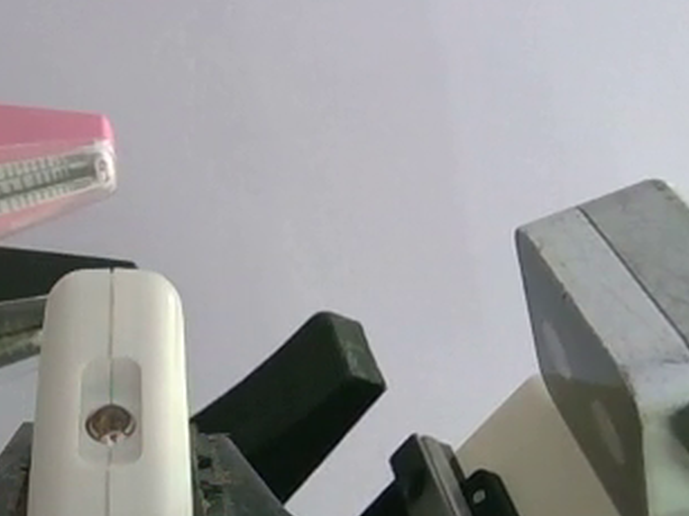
Please determine how far apart the spot at pixel (295, 277) and the spot at pixel (328, 113) are.
[1] 158mm [2] 90mm

1

From the viewpoint of this shot, is the spot at pixel (328, 113) under 510mm away?
[1] No [2] Yes

1

What depth would a depth sensor at the camera report for the spot at pixel (295, 277)?
[1] 895mm [2] 425mm [3] 617mm

1

Please tell me the depth of the spot at pixel (391, 312) as seen from the camera.
[1] 1680mm [2] 3126mm [3] 903mm

3

